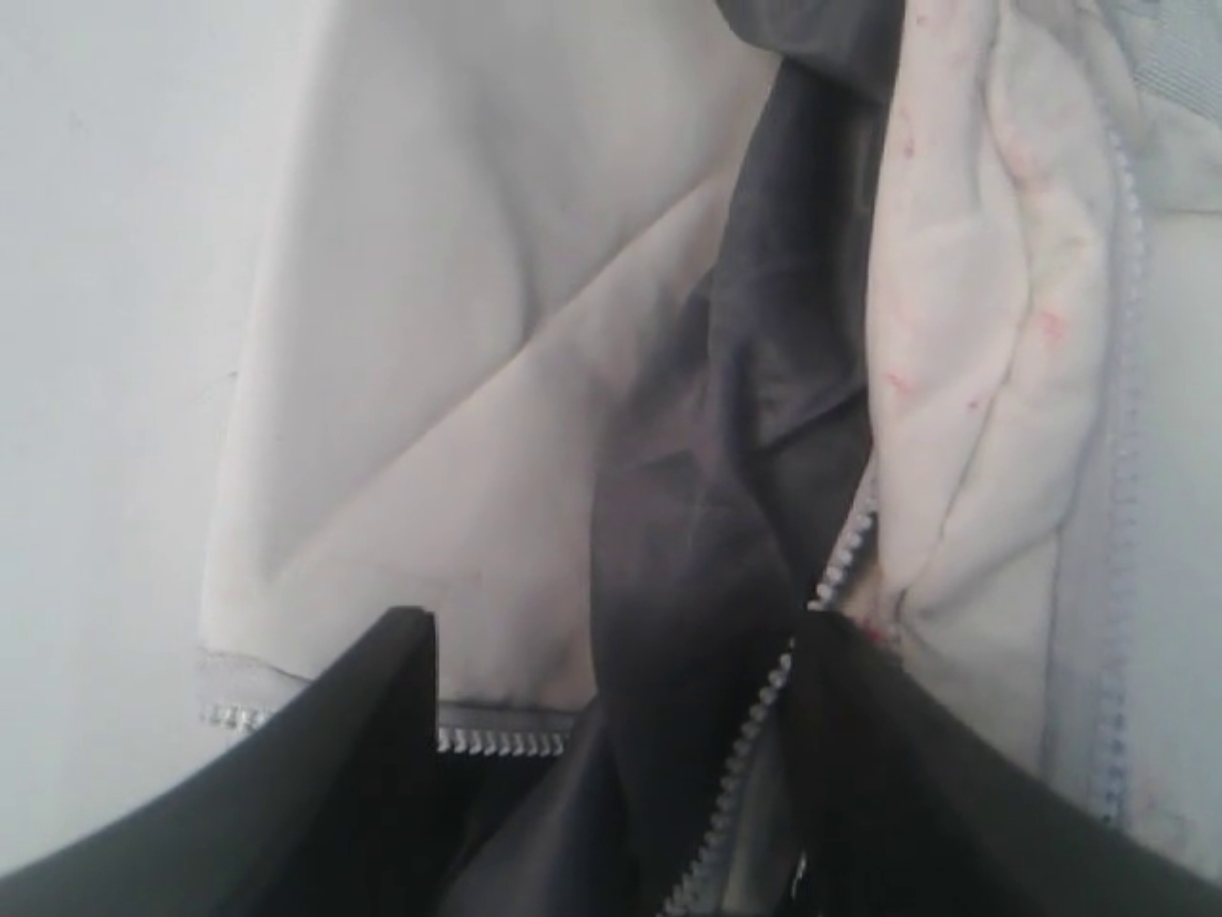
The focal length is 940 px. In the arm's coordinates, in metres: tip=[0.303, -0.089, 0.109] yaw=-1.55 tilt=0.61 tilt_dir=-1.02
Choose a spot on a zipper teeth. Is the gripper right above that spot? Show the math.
Zipper teeth: pixel (697, 874)
Where the gripper would land: (447, 572)
Offset right in the image ≈ 0.029 m
Offset up in the image ≈ -0.047 m
Image right, in the arm's axes = (cos(yaw), sin(yaw)) = (cos(-1.55), sin(-1.55)) = (0.021, -1.000)
Image up, in the arm's axes = (-sin(yaw), cos(yaw)) = (1.000, 0.021)
Move = offset right × image right + offset up × image up = 0.029 × (0.021, -1.000) + (-0.047) × (1.000, 0.021) = (-0.046, -0.030) m
New position = tip + move = (0.303, -0.089) + (-0.046, -0.030) = (0.257, -0.119) m
Length of the move = √((-0.046)² + (-0.030)²) = 0.055 m
Lined up (within 0.02 m)? 0.055 ≥ 0.02, so no
